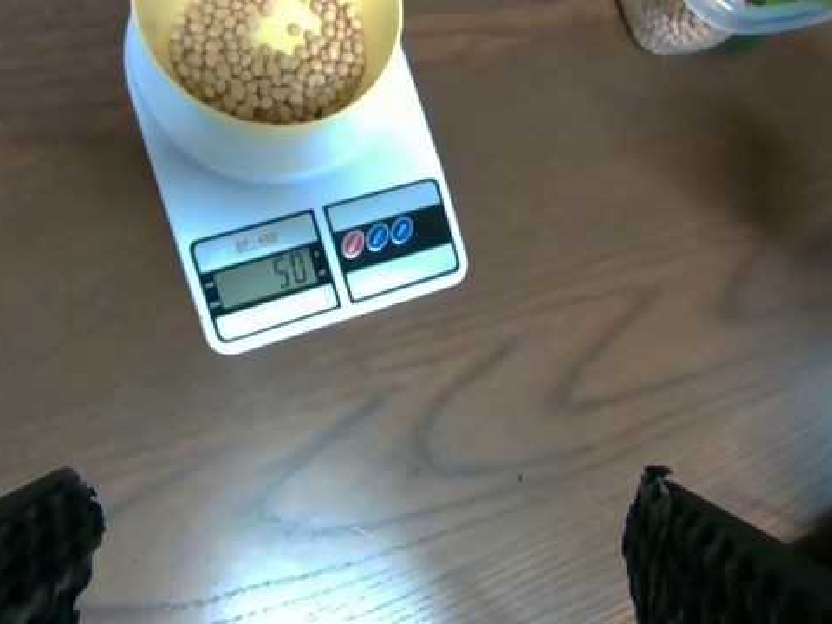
Is the scale @ [312, 250] at a distance of less than 9 cm from the tips of the gripper fingers?
Answer: No.
How far forward of the tool tip is the display @ [273, 276], along the tool axis? No need to be exact.
Answer: 21 cm.
Is the tool tip left of the display @ [273, 276]?
Answer: No.
